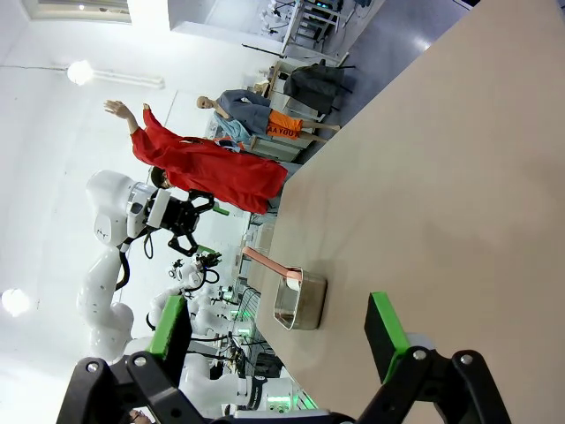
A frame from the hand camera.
The distance from the camera to the surface at (372, 407) comes out to 0.07m.
From the camera's viewpoint, the closer of the surface at (109, 222) and the surface at (167, 95) is the surface at (109, 222).
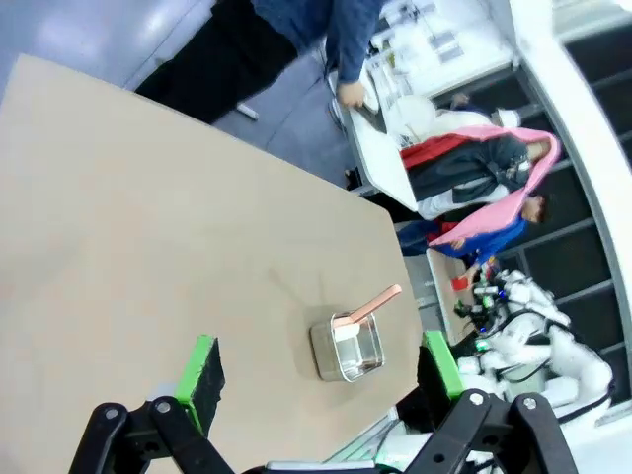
The distance from the camera to the surface at (340, 237) comes out to 0.87m.
From the camera's viewpoint, the closer of the surface at (487, 63) and the surface at (229, 144) is the surface at (229, 144).
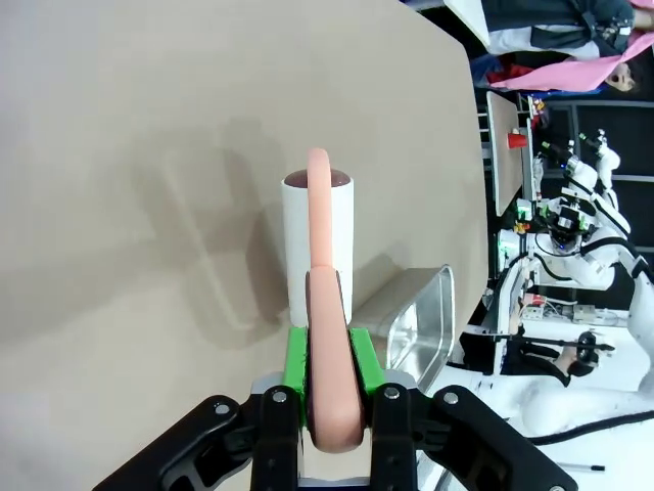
The distance from the camera to the surface at (183, 260) comes out to 0.20m.
From the camera's viewpoint, the closer of the surface at (601, 303) and the surface at (178, 374) is the surface at (178, 374).
